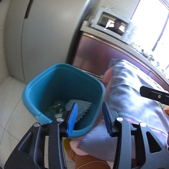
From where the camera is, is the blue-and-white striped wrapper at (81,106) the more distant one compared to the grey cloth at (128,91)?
Yep.
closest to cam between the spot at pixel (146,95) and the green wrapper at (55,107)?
spot at pixel (146,95)
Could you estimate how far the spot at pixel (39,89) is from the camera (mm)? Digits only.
220
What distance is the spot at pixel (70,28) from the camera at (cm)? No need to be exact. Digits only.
42
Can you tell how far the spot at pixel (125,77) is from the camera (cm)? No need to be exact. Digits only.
24
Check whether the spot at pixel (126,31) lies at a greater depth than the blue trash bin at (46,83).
Yep.
